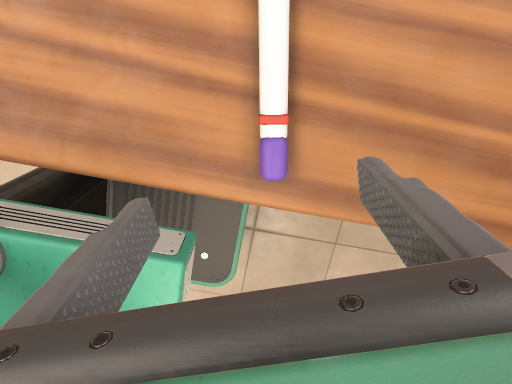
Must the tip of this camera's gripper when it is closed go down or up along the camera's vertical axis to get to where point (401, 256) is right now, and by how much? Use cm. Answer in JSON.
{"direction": "down", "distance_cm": 2.1}

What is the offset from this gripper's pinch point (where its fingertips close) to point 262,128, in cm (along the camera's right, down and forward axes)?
(0.7, -6.7, 16.0)

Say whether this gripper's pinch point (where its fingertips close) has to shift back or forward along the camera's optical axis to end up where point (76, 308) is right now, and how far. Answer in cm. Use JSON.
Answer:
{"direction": "back", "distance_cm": 7.5}

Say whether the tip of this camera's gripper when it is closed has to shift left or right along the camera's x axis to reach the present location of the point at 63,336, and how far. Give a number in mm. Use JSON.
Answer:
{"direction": "left", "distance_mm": 40}

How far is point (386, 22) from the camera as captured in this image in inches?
12.78

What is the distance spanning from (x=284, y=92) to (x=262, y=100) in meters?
0.022

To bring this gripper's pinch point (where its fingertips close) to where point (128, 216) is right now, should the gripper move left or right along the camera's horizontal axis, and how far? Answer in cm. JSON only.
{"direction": "left", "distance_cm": 5.9}

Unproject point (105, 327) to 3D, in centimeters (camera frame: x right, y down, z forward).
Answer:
(-3.2, 2.9, 7.3)

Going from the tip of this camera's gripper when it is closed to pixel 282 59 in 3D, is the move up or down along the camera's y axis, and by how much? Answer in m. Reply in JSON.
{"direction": "up", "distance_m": 0.126}

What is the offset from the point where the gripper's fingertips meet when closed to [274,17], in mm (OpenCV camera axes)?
(17, -158, 121)

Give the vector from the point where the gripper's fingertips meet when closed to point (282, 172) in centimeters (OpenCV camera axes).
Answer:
(2.8, -2.4, 16.9)

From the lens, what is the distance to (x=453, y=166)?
37.3 centimetres

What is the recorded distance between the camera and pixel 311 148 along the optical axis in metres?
0.369

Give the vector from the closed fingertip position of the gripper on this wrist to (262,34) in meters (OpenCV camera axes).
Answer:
(0.007, -0.147, 0.129)

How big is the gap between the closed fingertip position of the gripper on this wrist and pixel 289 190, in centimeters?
20.4

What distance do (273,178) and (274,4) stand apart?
0.160 m

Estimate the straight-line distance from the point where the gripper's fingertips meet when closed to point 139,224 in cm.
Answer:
6.0

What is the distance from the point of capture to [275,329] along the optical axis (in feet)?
0.209

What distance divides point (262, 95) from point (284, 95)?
0.069 feet

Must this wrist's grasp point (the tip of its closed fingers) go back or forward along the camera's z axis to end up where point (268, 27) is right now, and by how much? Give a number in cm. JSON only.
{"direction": "forward", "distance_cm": 12.4}
